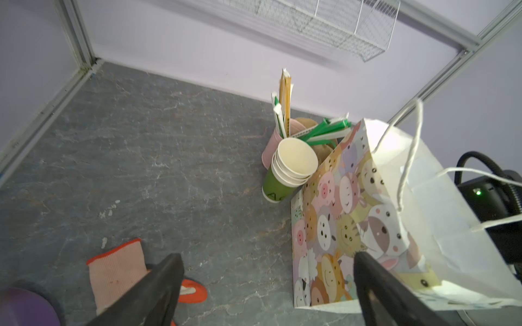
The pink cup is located 42.5 cm from the end effector's fingertips.
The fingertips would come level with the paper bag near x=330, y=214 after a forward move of 15.8 cm.
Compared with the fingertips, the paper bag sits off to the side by 10.6 cm to the right.
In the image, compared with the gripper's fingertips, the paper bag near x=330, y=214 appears higher.
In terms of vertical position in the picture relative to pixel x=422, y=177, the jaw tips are further down.
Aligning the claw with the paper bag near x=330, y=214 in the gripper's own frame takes 10.6 cm to the right and 11.2 cm down.
